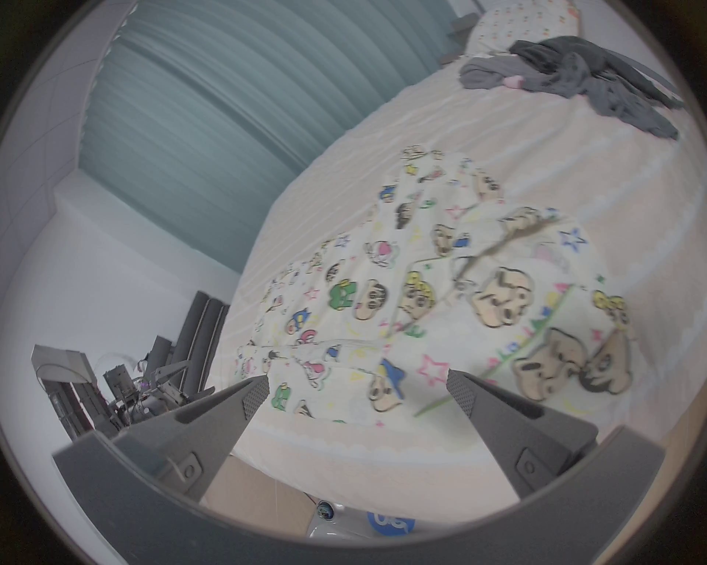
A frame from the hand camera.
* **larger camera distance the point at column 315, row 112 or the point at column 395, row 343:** The point at column 315, row 112.
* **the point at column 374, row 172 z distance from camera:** 42.0 cm.
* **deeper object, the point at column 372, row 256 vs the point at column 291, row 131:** The point at column 291, row 131.
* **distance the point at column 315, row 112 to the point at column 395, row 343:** 153.8 cm.
